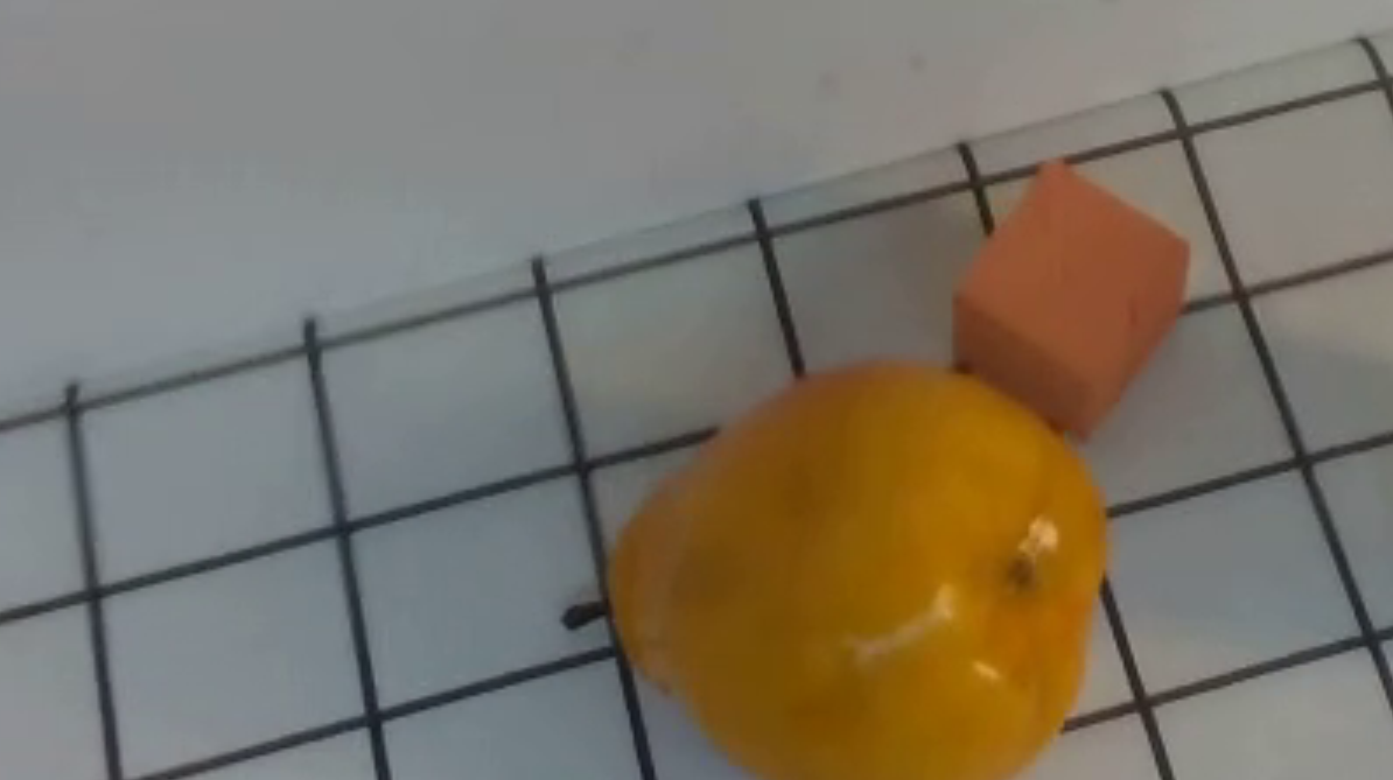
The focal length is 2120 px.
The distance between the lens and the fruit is 0.376 meters.
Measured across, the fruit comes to 0.086 meters.
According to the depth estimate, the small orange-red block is 0.452 meters from the camera.
